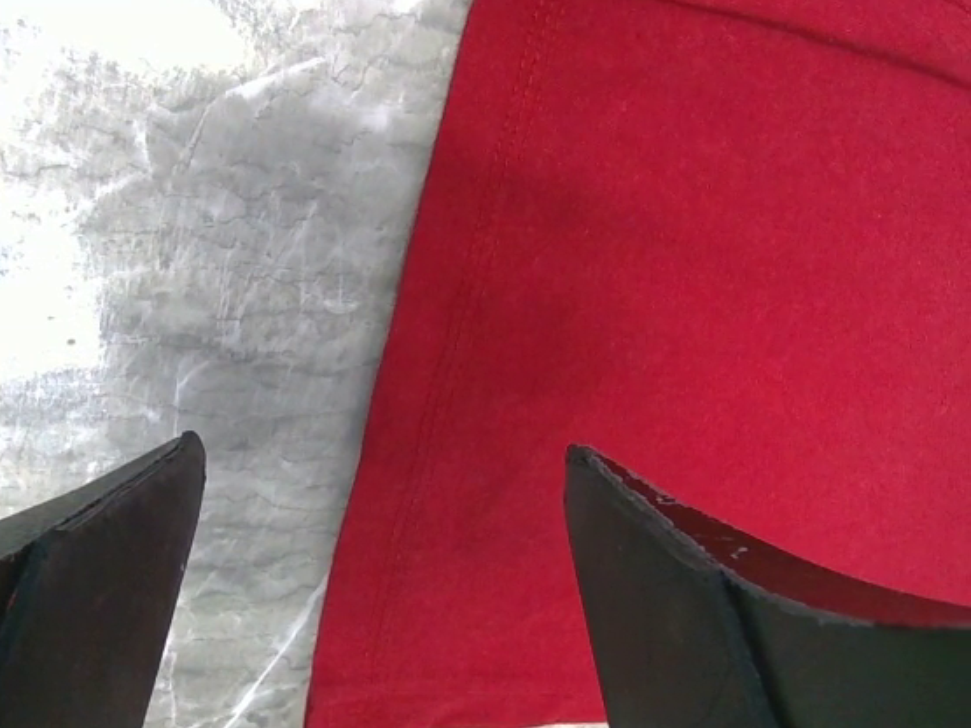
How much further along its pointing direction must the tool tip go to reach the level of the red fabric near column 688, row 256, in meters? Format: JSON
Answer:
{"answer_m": 0.08}
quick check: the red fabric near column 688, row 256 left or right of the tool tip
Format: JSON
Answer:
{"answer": "right"}
